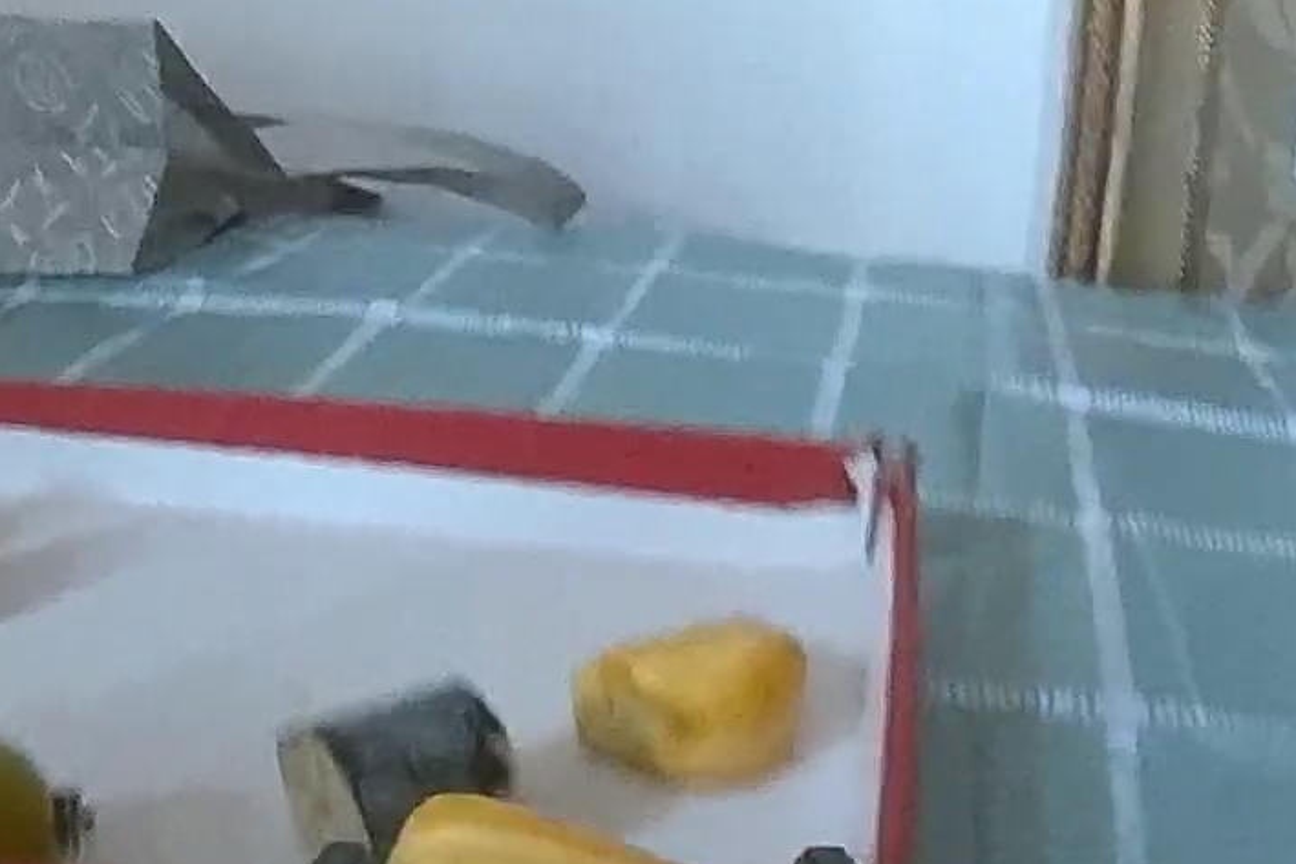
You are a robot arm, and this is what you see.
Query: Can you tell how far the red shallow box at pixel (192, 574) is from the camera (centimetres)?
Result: ~34.4 cm
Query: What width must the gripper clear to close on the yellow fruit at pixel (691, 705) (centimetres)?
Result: ~3.1 cm
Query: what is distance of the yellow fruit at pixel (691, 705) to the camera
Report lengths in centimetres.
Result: ~26.3 cm
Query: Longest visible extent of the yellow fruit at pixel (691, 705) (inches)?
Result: ~1.8 in
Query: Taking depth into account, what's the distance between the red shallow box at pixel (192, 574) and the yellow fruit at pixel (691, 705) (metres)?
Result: ~0.148 m
